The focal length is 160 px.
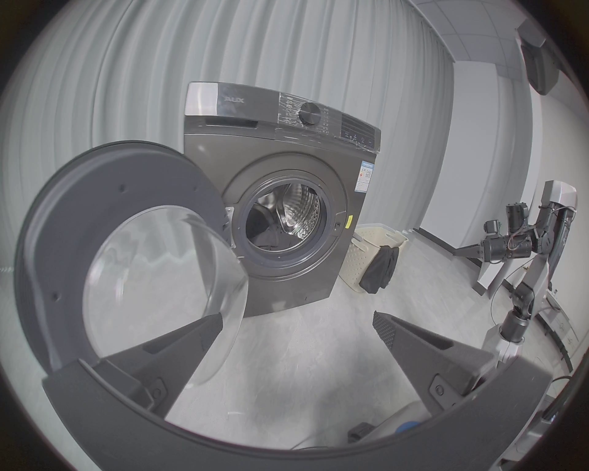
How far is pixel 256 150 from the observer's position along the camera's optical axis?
1.162 feet

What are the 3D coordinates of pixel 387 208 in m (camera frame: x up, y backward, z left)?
(0.295, -1.558, -1.003)

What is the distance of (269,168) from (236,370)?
0.698 meters

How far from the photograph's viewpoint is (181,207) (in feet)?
0.706

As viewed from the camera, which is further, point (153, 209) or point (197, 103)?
point (197, 103)

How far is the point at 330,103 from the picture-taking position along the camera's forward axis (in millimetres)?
823

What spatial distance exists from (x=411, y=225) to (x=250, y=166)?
2.483 metres

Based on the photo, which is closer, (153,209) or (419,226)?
(153,209)

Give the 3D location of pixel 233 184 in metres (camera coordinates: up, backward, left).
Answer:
(0.131, -0.382, 0.155)

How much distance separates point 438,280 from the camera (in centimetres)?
111.5

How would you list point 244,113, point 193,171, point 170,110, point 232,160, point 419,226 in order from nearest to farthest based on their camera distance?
point 193,171, point 244,113, point 232,160, point 170,110, point 419,226

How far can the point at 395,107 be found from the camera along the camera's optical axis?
38.29 inches

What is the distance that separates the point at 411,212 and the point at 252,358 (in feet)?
7.692

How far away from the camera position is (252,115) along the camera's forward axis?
29.9 cm

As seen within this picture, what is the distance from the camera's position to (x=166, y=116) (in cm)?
53.1

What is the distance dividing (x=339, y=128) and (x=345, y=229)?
0.369m

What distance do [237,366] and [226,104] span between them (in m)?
0.808

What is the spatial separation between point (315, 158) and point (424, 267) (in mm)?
1586

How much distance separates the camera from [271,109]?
31.0 centimetres

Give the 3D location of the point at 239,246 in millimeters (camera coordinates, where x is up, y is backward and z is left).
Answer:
(-36, -478, 171)

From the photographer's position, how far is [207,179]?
0.263 m

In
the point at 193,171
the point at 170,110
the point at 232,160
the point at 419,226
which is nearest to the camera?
the point at 193,171

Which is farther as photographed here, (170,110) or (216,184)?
(170,110)
